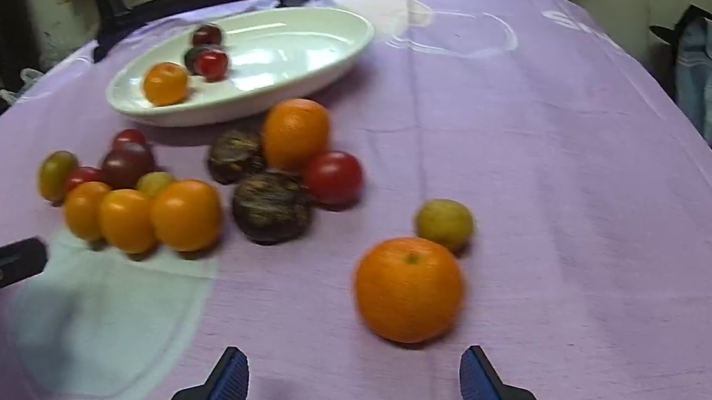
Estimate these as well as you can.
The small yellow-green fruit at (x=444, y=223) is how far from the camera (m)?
about 0.168 m

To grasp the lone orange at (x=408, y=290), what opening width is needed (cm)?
about 4.2 cm

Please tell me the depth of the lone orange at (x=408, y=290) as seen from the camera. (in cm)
about 13.5 cm

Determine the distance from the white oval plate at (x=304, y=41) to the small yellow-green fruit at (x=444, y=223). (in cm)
about 30.2 cm

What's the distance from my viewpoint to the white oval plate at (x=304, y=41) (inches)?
about 14.2 in

